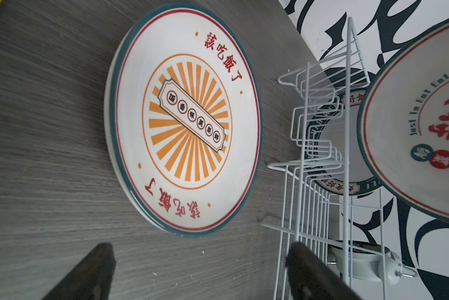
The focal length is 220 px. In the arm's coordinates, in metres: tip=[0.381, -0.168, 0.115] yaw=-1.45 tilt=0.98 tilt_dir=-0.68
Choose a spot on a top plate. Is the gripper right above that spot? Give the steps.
Top plate: at (431, 115)
Going straight down, the gripper lands at: (196, 256)
Error right in the image ≈ 0.271 m
Error up in the image ≈ 0.087 m
Image right, in the arm's axes = (cos(yaw), sin(yaw)) = (cos(-1.45), sin(-1.45)) = (0.121, -0.993)
Image up, in the arm's axes = (-sin(yaw), cos(yaw)) = (0.993, 0.121)
Move = error right × image right + error up × image up = 0.271 × (0.121, -0.993) + 0.087 × (0.993, 0.121) = (0.119, -0.259) m
Goal = tip + move = (0.381, -0.168) + (0.119, -0.259) = (0.500, -0.427) m
Distance to move = √(0.119² + (-0.259)²) = 0.285 m
Lined up (within 0.02 m)? 0.285 ≥ 0.02, so no
